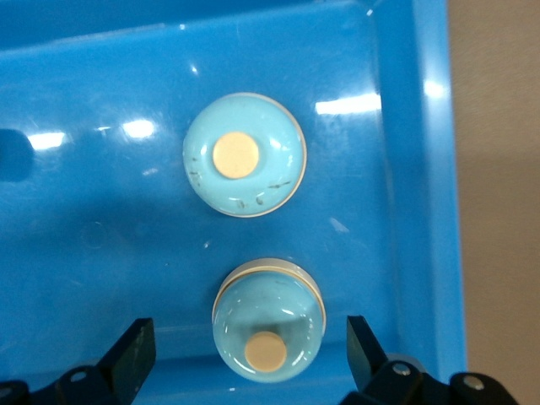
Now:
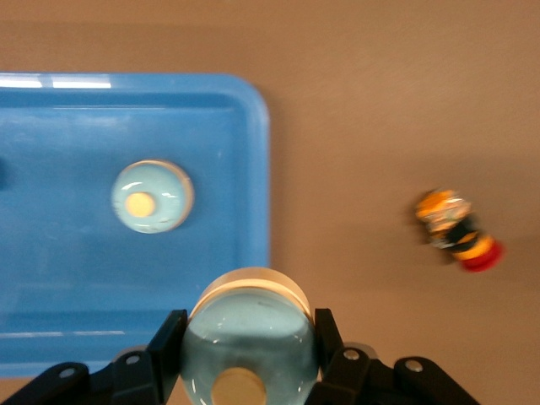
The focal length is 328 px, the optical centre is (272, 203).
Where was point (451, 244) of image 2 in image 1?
out of view
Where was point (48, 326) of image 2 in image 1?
hidden
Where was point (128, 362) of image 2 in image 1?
on the gripper
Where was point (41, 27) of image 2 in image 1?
out of view
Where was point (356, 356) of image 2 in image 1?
on the gripper
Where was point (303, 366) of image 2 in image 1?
moved
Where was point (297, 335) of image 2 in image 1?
moved
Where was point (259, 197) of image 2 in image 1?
[441, 122]
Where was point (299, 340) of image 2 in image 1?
moved
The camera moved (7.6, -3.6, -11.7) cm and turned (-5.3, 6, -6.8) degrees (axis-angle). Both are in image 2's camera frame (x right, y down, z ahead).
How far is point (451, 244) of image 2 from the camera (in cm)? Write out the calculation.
Same point in image 1: out of view, so can't triangulate
Estimated depth ~ 28.7 cm
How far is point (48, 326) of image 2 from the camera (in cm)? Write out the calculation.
Same point in image 1: hidden, so can't triangulate
Estimated depth ~ 31.5 cm
